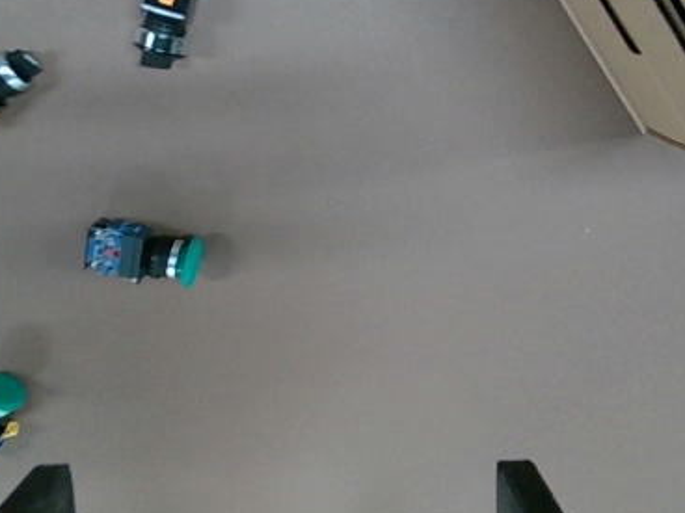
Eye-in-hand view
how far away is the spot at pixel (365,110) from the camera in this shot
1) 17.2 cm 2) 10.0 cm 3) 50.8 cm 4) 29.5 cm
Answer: 3
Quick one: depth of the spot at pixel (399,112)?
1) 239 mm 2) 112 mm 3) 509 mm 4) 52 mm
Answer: 3
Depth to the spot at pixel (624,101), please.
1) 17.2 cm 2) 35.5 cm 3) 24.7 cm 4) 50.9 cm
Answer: 4
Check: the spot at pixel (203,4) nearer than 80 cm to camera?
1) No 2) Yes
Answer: 2
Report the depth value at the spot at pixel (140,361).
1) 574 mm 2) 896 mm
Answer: 1
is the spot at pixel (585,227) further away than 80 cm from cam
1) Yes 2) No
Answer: 2
